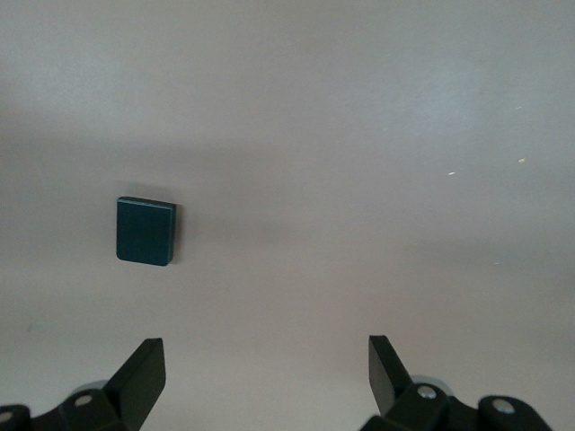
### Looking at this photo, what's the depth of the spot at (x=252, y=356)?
50.7 centimetres

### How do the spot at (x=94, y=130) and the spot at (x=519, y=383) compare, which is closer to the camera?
the spot at (x=94, y=130)

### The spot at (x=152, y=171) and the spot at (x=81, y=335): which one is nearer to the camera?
the spot at (x=152, y=171)

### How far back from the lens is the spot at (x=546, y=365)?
48.8 centimetres

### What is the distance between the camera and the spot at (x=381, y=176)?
43.0 centimetres

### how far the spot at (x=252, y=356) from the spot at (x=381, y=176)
31.4 centimetres

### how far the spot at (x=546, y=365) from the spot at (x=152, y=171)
60.4 centimetres

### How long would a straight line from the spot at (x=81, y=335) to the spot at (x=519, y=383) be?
64.6 centimetres

